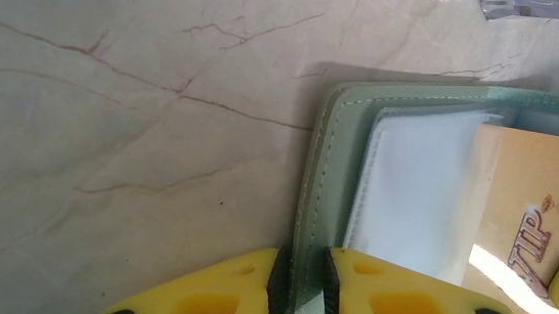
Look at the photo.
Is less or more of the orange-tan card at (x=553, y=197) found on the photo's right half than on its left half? more
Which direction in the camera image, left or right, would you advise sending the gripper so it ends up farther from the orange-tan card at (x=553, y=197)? left
